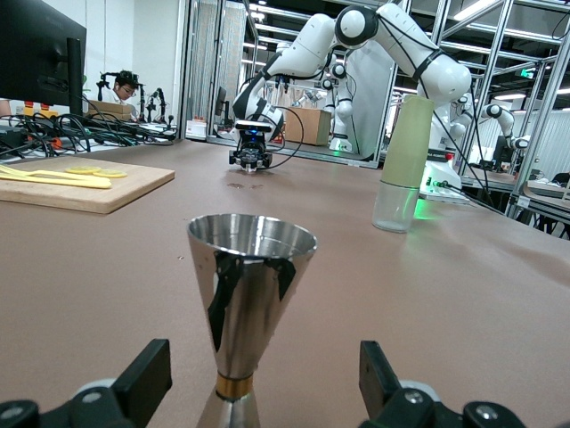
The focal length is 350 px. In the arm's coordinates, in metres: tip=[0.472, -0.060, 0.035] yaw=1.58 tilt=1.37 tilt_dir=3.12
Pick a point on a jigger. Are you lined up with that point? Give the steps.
Jigger: at (252, 259)
Spot straight below the gripper: (266, 348)
Error right in the picture ≈ -0.009 m
Error up in the picture ≈ -0.041 m, after correcting for the viewing angle (in raw pixels, the point is above the landing spot)
Picture right, in the arm's axes = (cos(yaw), sin(yaw)) = (cos(1.58), sin(1.58)) = (-0.009, 1.000)
Picture up, in the arm's axes = (-sin(yaw), cos(yaw)) = (-1.000, -0.009)
Move = error right * picture right + error up * picture up = -0.009 * (-0.009, 1.000) + (-0.041) * (-1.000, -0.009) = (0.041, -0.009) m
New position = tip + move = (0.472, -0.060) + (0.041, -0.009) = (0.513, -0.069) m
Length of the move = sqrt(0.041^2 + (-0.009)^2) = 0.042 m
Lined up (within 0.02 m)? 0.042 >= 0.02, so no
